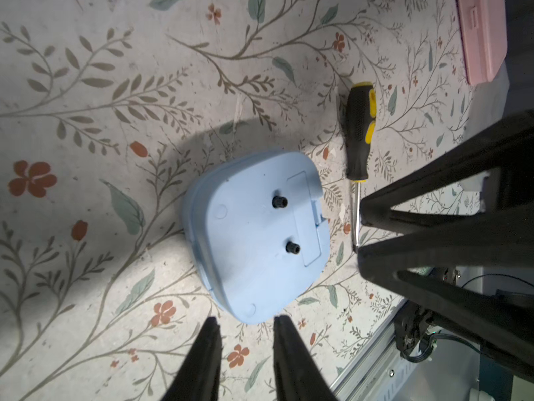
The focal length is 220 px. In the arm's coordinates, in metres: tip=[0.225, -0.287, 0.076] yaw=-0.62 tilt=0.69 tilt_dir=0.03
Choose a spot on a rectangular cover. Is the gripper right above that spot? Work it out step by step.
Rectangular cover: pixel (305, 219)
Where the gripper would land: (209, 293)
Gap right in the picture ≈ 0.060 m
Gap up in the picture ≈ 0.037 m
Picture right, in the arm's axes = (cos(yaw), sin(yaw)) = (cos(-0.62), sin(-0.62)) = (0.814, -0.581)
Picture up, in the arm's axes = (-sin(yaw), cos(yaw)) = (0.581, 0.814)
Move = gap right × picture right + gap up × picture up = 0.060 × (0.814, -0.581) + 0.037 × (0.581, 0.814) = (0.070, -0.005) m
Goal = tip + move = (0.225, -0.287) + (0.070, -0.005) = (0.295, -0.292) m
Length of the move = √(0.070² + (-0.005)²) = 0.070 m
Lined up (within 0.02 m)? 0.070 ≥ 0.02, so no
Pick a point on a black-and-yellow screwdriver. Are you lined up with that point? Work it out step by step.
Black-and-yellow screwdriver: pixel (360, 128)
Where the gripper would land: (209, 293)
Gap right in the picture ≈ 0.148 m
Gap up in the picture ≈ 0.103 m
Picture right, in the arm's axes = (cos(yaw), sin(yaw)) = (cos(-0.62), sin(-0.62)) = (0.814, -0.581)
Picture up, in the arm's axes = (-sin(yaw), cos(yaw)) = (0.581, 0.814)
Move = gap right × picture right + gap up × picture up = 0.148 × (0.814, -0.581) + 0.103 × (0.581, 0.814) = (0.180, -0.002) m
Goal = tip + move = (0.225, -0.287) + (0.180, -0.002) = (0.405, -0.289) m
Length of the move = √(0.180² + (-0.002)²) = 0.180 m
Lined up (within 0.02 m)? 0.180 ≥ 0.02, so no
